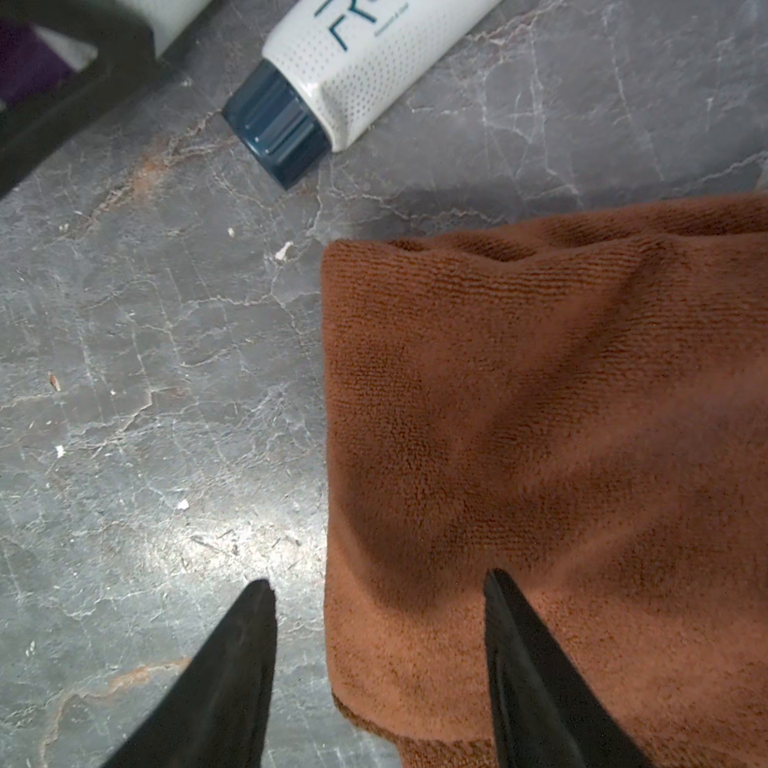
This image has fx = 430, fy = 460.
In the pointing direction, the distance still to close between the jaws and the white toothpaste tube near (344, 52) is 7 cm.
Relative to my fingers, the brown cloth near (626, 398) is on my right.
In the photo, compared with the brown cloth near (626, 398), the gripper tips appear lower.
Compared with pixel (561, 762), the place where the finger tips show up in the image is higher.
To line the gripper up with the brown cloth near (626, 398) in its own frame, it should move 7 cm to the right and 3 cm up.
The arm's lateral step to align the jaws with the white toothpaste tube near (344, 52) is 1 cm to the left.
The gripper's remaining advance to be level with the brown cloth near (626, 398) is 4 cm.
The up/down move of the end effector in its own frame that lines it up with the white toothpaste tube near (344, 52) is 11 cm up.
